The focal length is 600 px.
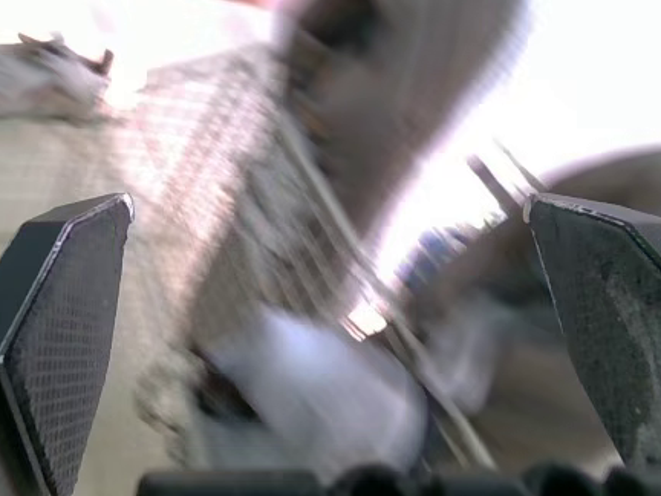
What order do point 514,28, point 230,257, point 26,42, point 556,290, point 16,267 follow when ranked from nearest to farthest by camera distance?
point 16,267
point 556,290
point 514,28
point 230,257
point 26,42

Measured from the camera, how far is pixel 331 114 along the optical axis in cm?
23.2

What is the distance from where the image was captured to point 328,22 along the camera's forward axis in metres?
0.240

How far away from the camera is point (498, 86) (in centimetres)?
22.7

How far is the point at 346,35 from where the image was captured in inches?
9.09

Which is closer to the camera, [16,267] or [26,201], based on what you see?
[16,267]

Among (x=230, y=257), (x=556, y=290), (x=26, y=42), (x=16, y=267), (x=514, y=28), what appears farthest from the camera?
(x=26, y=42)

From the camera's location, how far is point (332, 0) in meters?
0.232

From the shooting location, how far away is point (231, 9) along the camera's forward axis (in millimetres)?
769

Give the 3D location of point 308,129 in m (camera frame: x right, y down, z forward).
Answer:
(-0.009, -0.049, 0.245)

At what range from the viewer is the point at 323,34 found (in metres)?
0.245

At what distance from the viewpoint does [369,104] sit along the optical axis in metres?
0.222

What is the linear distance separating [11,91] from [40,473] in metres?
0.413

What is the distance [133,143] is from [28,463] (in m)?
0.455

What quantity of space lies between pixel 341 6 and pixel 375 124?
0.049 metres

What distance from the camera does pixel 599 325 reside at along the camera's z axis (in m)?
0.086

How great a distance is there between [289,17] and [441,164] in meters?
0.095

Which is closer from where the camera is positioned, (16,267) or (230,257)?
(16,267)

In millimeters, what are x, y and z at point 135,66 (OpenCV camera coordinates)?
(-188, -175, 550)

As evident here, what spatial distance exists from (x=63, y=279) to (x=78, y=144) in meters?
0.426

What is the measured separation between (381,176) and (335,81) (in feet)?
0.138

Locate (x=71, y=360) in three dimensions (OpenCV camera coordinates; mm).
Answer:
(-33, 14, 75)

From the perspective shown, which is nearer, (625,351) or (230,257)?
(625,351)
